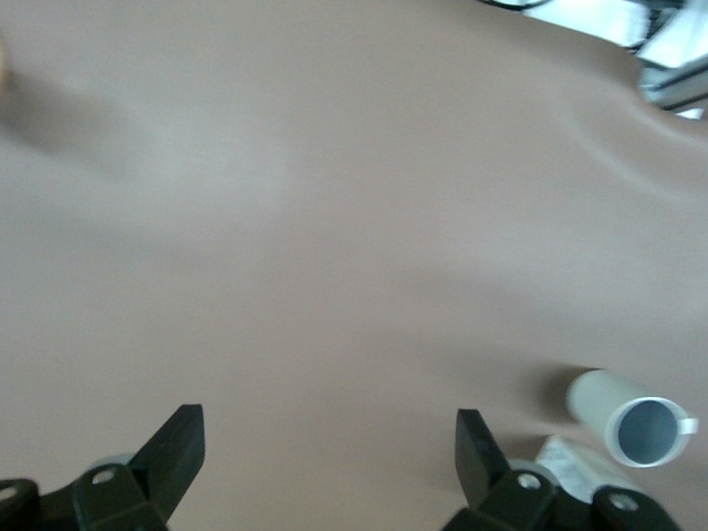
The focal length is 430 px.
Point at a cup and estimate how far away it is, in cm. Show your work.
Position in the image: (645, 428)
Endpoints: (610, 453), (644, 387)
Apparent size = sqrt((644 - 610)^2 + (453 - 387)^2) = 74 px
Real size: about 8.5 cm
Distance = focal length * real size / apparent size = 430 * 8.5 / 74 = 49.4 cm
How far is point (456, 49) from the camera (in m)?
0.502
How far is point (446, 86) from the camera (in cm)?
50.7
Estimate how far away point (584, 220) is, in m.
0.530
